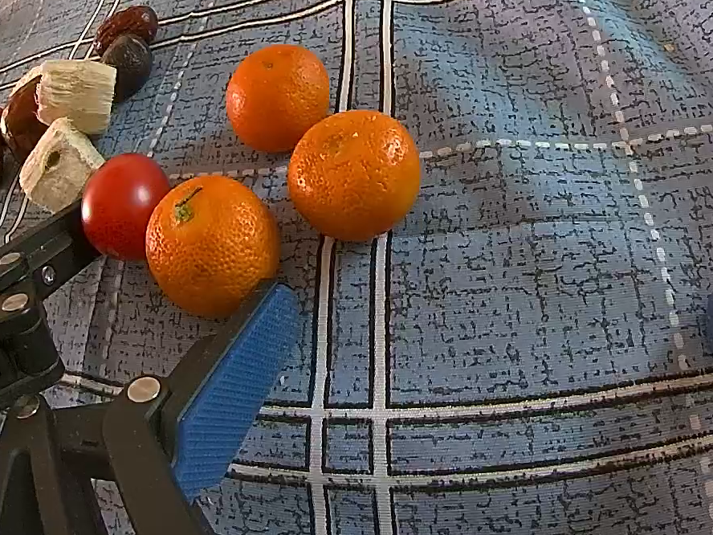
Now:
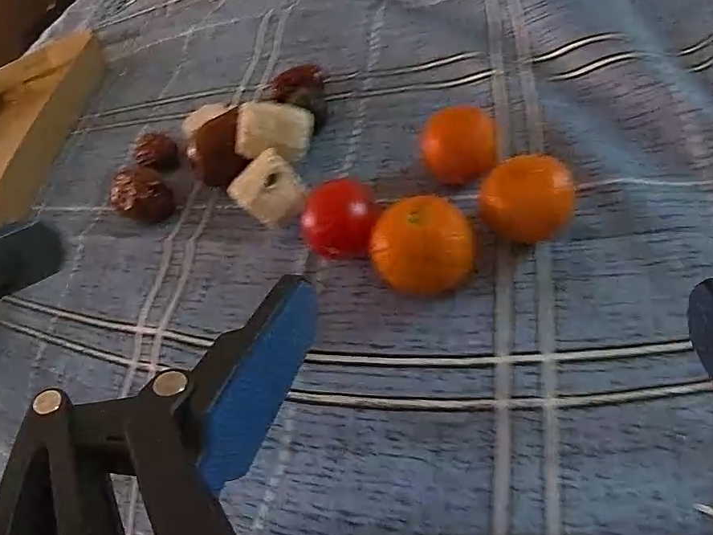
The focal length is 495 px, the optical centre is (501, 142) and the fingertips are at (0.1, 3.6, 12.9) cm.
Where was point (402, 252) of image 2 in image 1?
[171, 260]
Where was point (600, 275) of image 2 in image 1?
[459, 291]
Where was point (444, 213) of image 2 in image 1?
[225, 202]
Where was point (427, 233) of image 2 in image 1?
[198, 234]
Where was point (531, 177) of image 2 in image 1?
[350, 145]
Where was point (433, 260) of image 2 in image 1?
[210, 271]
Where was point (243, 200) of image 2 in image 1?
[27, 187]
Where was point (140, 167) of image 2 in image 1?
out of view
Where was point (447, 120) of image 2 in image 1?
[257, 65]
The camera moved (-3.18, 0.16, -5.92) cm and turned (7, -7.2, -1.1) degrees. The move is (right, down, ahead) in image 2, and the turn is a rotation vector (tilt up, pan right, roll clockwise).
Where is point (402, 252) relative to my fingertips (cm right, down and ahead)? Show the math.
In image 1: (171, 260)
Lens distortion: too large to triangulate
Depth by eye ≈ 15.6 cm
Right of the camera ≈ -3.2 cm
Down from the camera ≈ 3.6 cm
Offset = (right, down, depth) - fingertips = (-3.2, 3.6, 15.6) - (0.1, 3.6, 12.9) = (-3.3, 0.0, 2.7) cm
Between the fingers? no
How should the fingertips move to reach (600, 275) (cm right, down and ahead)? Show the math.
In image 1: (459, 291)
Lens distortion: small
Without the rotation = (459, 291) rotated by (-7, 7.2, 1.1) degrees = (517, 359)
Disparity in y = 359 - 275 = 84 px
Pixels from centre = 359 - 142 = 217 px
Depth = (focal length · move down - pixels from centre · move ahead) / disparity = (495 · 0.16 - 217 · (-5.92)) / 84 = (79.2 - (-1284.64)) / 84 = 1363.84 / 84 = 16.2 cm
Right of the camera ≈ 3.4 cm
Down from the camera ≈ 4.6 cm
Offset = (right, down, depth) - fingertips = (3.4, 4.6, 16.2) - (0.1, 3.6, 12.9) = (3.3, 1.0, 3.3) cm
Between the fingers? no
